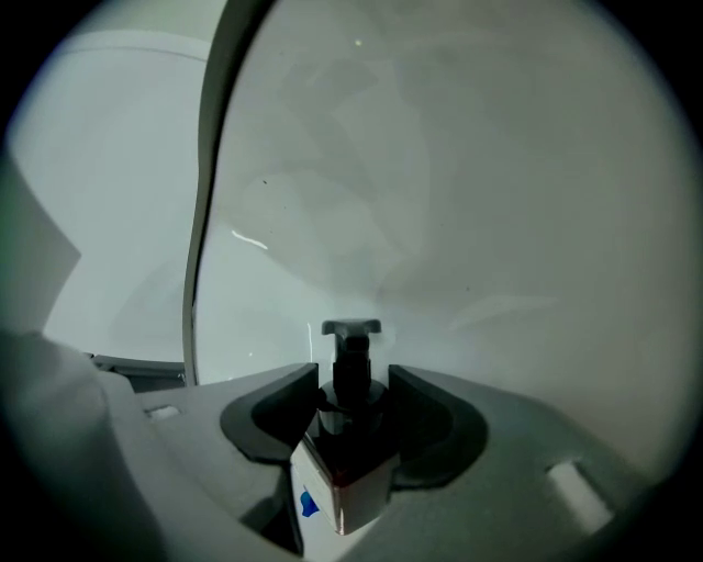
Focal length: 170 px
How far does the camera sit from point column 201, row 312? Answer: about 12.8cm
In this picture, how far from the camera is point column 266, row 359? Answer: about 14.0cm
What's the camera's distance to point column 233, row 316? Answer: about 13.8cm
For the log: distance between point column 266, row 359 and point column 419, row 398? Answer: about 13.5cm
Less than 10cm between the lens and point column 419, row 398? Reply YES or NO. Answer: YES
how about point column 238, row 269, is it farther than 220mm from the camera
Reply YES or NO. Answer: NO
